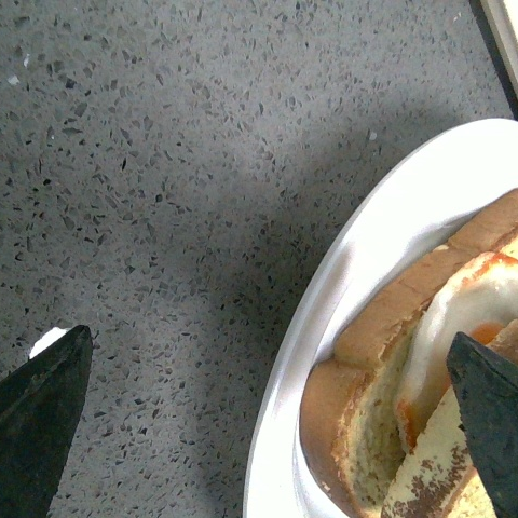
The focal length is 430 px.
Q1. How far does the hand need to go straight ahead to be even with the plate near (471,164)? Use a full sentence.
A1. Measured along the approach axis, the fingertips are short of the plate by 7.1 cm.

Q2. Need the left-right offset of the plate wrt the fingertips. Use a full sentence.
A2. The lateral move that lines the hand up with the plate is 7.7 cm right.

Q3. How far above or below the gripper's pointing line does the plate sit in the in-hand camera? Use a full sentence.
A3. The TCP, moving up or down in the tool frame to center on the plate, needs to go 2.5 cm up.

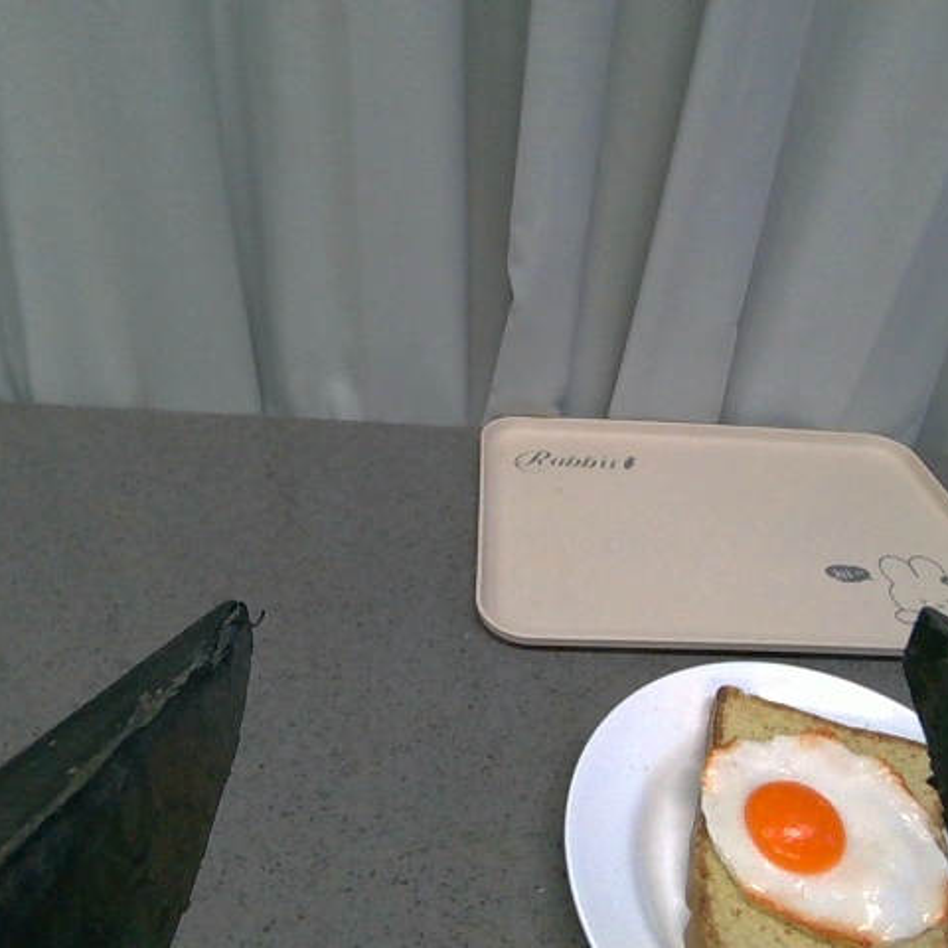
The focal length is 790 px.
Q4. How far does the hand need to go straight ahead to be even with the orange egg yolk? Use a full sentence.
A4. Measured along the approach axis, the fingertips are short of the orange egg yolk by 14.5 cm.

Q5. Need the left-right offset of the plate near (632,789) wrt the fingertips. Use a full sentence.
A5. The lateral move that lines the hand up with the plate near (632,789) is 5.6 cm right.

Q6. How far above or below the gripper's pointing line does the plate near (632,789) sit in the in-hand camera? Use a full sentence.
A6. The TCP, moving up or down in the tool frame to center on the plate near (632,789), needs to go 24.5 cm down.

